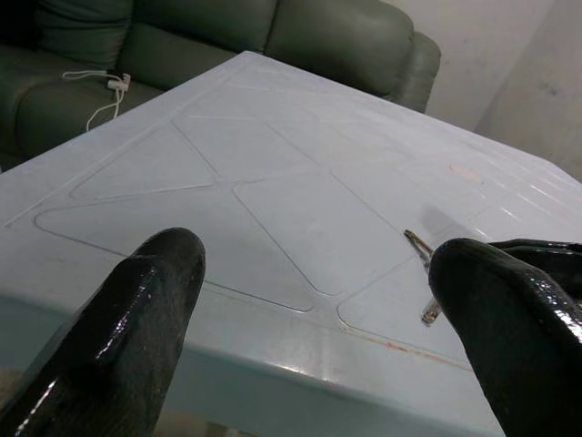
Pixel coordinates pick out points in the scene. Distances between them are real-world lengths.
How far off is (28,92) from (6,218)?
983 mm

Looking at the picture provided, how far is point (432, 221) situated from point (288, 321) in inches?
8.09

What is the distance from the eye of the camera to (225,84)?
1.633 ft

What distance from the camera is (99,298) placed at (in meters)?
0.065

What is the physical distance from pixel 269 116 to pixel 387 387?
0.347 m

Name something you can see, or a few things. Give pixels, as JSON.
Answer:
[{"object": "keys", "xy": [425, 257]}]

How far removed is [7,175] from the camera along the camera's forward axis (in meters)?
0.190

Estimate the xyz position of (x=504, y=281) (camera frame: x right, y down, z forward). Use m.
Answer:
(0.043, 0.013, 0.075)

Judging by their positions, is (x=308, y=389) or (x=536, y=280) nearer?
(x=536, y=280)

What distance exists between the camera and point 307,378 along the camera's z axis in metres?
0.152

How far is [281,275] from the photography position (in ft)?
0.651

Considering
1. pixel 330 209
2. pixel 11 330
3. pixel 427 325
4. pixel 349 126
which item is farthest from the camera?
pixel 349 126

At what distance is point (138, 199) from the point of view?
0.213 metres

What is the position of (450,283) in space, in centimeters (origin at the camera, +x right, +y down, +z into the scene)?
(4.0, 1.7, 9.5)

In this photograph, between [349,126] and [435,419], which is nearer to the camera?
[435,419]

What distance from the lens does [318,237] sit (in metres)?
0.244

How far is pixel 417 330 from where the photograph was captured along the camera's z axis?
197mm

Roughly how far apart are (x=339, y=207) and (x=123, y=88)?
105.4 centimetres
